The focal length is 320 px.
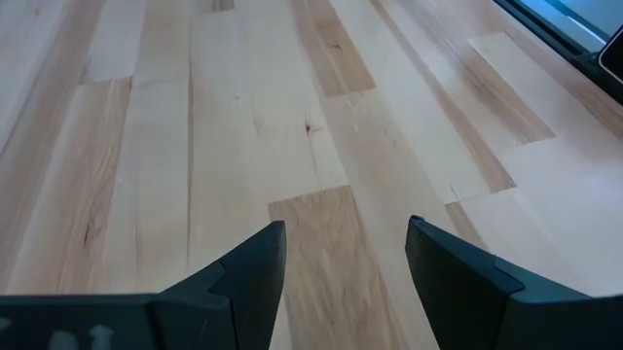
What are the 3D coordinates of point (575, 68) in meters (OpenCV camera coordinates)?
(0.194, -0.082, 0.232)

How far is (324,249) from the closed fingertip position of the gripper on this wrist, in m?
0.054

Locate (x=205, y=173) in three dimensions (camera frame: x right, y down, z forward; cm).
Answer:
(-6.7, -0.3, 19.3)

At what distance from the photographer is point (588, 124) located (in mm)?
200

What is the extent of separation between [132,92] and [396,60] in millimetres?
208

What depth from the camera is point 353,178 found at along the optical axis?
185 millimetres

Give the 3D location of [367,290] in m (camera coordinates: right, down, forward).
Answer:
(0.025, 0.052, 0.148)

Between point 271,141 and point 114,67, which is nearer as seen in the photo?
point 271,141

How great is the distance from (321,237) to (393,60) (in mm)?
162

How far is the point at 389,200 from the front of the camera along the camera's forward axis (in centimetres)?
17.5

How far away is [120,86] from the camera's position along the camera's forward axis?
0.817 feet

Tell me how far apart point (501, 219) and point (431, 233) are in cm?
9.8

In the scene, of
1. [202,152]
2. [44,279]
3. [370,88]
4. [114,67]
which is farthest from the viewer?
[114,67]

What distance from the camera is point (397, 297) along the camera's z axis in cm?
14.5

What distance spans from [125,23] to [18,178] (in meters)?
0.188

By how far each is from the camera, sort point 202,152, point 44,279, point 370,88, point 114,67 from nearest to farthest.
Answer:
1. point 44,279
2. point 202,152
3. point 370,88
4. point 114,67

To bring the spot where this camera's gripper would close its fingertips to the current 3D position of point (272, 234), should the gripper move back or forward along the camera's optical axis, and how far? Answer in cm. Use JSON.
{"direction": "back", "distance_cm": 1.7}

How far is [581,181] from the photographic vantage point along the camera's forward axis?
176 millimetres

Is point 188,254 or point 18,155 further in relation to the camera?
point 18,155

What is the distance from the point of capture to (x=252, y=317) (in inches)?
2.78

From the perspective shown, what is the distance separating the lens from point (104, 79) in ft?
0.838

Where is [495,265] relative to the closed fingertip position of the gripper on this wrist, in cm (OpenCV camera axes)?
(3.0, 0.0, -4.0)

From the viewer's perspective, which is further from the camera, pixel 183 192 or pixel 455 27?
pixel 455 27

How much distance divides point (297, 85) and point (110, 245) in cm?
16.0

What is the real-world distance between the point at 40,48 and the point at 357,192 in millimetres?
327

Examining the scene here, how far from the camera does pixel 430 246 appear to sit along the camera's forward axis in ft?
0.282

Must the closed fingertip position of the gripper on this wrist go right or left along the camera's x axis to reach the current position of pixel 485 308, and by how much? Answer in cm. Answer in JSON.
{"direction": "right", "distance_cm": 2.4}
